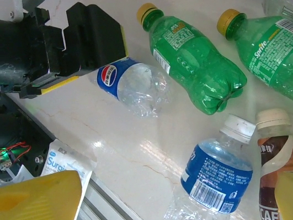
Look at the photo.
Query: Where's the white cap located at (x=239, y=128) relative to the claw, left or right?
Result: right
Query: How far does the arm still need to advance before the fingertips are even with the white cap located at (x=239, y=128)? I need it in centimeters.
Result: 11.2 centimeters
